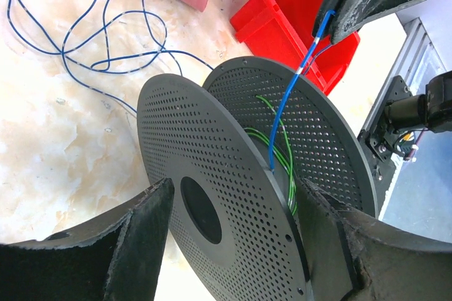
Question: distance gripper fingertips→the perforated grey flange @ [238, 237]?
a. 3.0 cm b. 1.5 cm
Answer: a

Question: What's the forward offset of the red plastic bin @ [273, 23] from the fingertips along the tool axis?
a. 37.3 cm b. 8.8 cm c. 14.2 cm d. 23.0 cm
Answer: d

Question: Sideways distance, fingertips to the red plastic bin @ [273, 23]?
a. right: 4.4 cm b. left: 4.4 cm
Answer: a

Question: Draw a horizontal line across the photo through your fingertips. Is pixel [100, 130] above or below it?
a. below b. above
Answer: b

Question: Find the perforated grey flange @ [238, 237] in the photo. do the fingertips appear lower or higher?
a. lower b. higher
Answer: b

